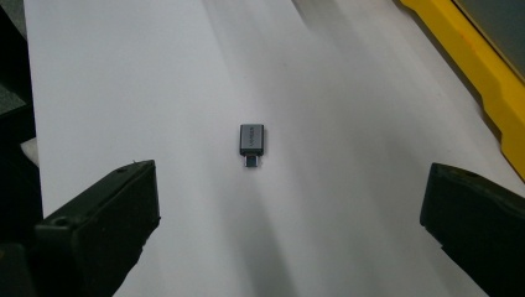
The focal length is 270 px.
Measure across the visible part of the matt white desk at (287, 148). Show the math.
Actual size ≈ 29.1 cm
Endpoints: (39, 148), (499, 148)
Apparent size = 499 - 39 = 460 px
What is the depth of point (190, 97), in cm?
18.4
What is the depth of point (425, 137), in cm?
16.7
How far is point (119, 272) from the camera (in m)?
0.07
